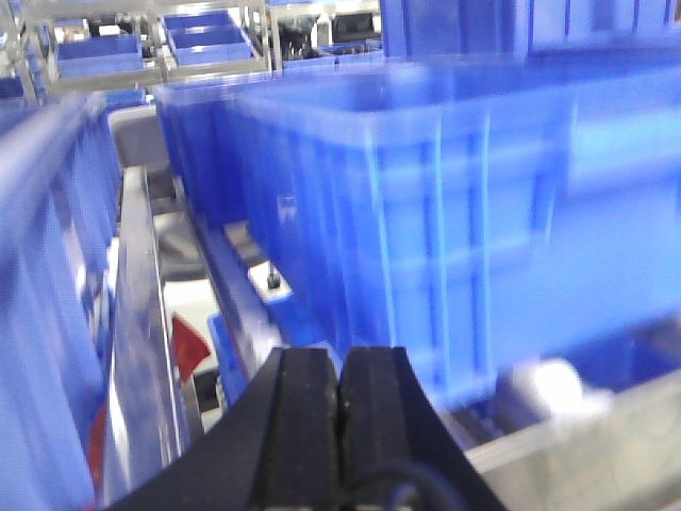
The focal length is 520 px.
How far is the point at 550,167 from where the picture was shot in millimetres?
270

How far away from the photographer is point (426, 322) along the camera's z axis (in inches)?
11.36

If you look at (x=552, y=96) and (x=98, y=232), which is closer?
(x=552, y=96)

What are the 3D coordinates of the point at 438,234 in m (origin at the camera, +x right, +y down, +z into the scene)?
(0.056, 0.002, 0.268)

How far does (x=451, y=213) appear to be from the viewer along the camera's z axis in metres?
0.266

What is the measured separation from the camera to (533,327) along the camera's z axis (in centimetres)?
31.5

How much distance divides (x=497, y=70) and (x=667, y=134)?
0.353m

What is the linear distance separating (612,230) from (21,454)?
1.042ft

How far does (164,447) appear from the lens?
285mm

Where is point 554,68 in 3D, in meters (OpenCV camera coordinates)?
(0.250, -0.180, 0.584)

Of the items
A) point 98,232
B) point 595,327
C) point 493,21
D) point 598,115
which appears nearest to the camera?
point 598,115

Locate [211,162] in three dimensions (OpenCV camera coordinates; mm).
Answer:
(-142, -84, 636)

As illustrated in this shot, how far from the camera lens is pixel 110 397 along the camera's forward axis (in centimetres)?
32.3

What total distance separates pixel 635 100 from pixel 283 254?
291mm

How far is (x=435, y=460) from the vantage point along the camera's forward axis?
0.075 metres

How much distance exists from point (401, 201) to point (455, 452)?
0.187 m

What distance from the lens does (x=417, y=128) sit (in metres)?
0.241

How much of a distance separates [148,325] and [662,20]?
88.4 cm

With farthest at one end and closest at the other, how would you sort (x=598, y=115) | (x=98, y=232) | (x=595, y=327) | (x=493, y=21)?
(x=493, y=21), (x=98, y=232), (x=595, y=327), (x=598, y=115)

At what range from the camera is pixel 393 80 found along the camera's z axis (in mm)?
677

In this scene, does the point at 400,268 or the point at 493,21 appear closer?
the point at 400,268

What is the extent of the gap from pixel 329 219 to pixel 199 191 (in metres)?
0.374

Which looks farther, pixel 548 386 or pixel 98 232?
pixel 98 232
